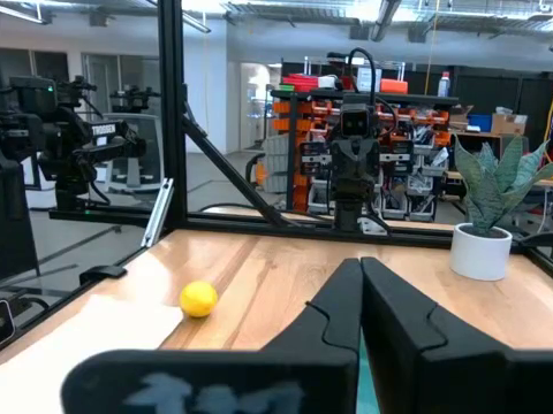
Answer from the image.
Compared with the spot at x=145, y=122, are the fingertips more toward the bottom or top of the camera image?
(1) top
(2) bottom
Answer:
2
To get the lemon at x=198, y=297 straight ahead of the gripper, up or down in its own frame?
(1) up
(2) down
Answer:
2
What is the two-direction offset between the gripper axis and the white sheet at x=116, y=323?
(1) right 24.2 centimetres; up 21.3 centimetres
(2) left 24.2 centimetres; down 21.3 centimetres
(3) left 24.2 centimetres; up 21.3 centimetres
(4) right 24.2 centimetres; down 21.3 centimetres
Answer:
2
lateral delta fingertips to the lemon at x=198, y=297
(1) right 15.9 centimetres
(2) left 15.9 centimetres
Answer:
2
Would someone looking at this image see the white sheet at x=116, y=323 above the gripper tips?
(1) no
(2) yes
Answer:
1
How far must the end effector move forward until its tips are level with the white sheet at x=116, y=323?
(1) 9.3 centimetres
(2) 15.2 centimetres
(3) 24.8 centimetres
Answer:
3
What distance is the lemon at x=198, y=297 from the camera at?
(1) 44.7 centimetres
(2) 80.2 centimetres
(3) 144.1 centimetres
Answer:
1
